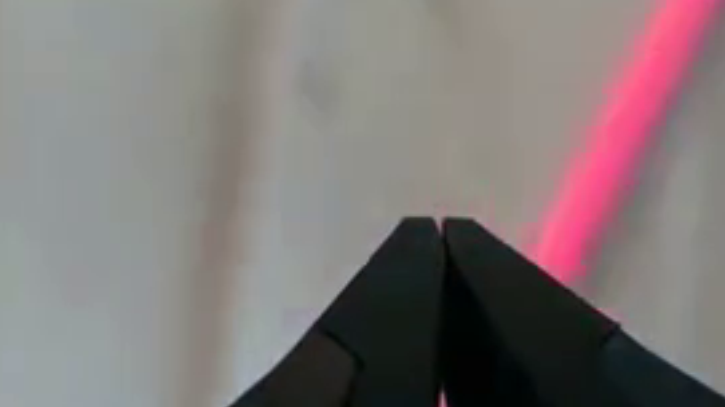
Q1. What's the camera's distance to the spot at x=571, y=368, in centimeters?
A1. About 6.9cm.

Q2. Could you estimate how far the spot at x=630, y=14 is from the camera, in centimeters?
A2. About 16.2cm.

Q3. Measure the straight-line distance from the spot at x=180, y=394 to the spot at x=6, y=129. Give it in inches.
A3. About 2.4in.

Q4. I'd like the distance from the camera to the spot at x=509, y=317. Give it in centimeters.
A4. About 7.9cm.

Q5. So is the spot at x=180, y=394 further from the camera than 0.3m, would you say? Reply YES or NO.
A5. NO.

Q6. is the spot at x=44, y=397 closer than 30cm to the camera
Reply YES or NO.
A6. YES.

